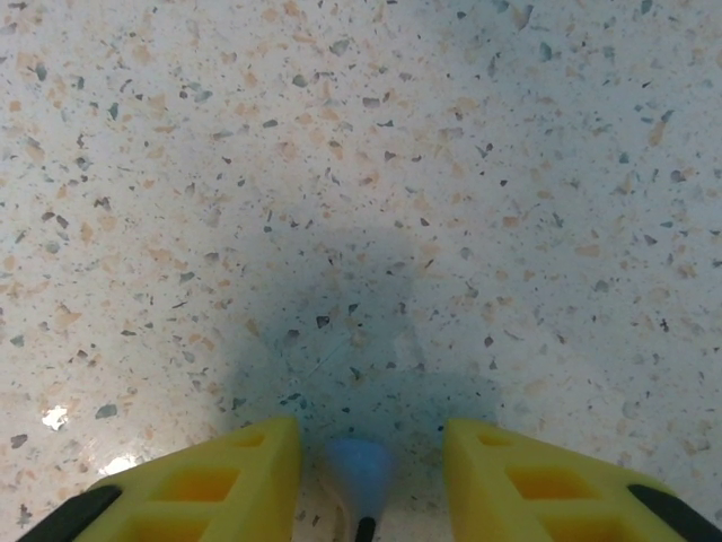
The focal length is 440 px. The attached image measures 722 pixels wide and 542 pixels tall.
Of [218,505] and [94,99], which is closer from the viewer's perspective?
[218,505]

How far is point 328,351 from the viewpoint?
9.5cm

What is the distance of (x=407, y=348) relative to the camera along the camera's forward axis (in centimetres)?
9.6

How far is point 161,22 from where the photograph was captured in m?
0.095

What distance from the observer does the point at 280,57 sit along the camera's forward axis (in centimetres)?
9.6

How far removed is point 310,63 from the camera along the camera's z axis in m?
0.096

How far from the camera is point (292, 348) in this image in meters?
0.095

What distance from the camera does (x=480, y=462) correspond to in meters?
0.070

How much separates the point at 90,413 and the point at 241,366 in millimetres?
33

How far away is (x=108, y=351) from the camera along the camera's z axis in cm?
9.3

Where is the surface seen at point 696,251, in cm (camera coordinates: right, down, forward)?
(7.7, -0.6, 10.0)

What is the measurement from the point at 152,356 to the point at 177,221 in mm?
29

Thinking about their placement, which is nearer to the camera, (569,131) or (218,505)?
(218,505)

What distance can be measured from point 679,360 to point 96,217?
0.133m

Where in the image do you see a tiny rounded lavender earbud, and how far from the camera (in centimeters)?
[361,468], 8.7 centimeters

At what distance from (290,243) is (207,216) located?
19mm

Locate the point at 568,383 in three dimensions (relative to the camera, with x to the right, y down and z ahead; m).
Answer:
(0.046, 0.024, 0.098)
